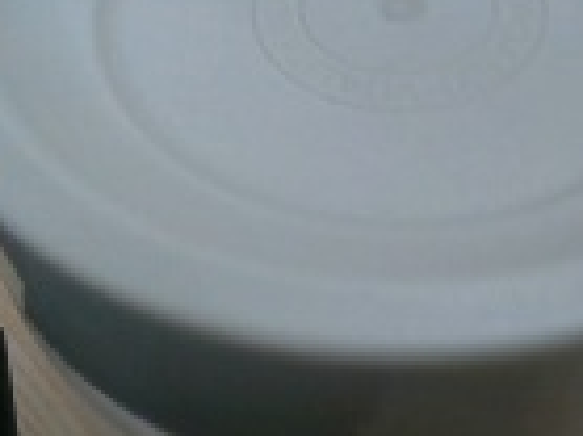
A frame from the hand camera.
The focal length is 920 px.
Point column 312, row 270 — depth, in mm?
61
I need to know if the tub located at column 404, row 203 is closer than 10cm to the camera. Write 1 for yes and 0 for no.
1
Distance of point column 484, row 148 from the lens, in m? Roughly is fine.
0.07
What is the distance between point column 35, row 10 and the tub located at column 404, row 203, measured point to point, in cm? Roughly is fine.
4
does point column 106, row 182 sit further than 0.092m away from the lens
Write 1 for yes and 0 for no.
0
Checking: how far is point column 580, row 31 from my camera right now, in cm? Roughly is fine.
8
